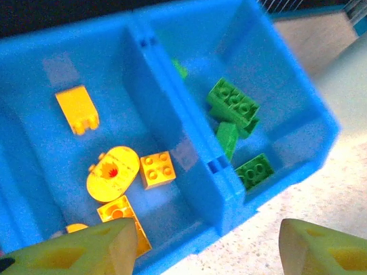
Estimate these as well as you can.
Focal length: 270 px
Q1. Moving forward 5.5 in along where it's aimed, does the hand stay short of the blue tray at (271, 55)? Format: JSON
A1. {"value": true}

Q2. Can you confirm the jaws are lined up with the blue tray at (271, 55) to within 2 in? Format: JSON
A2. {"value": false}

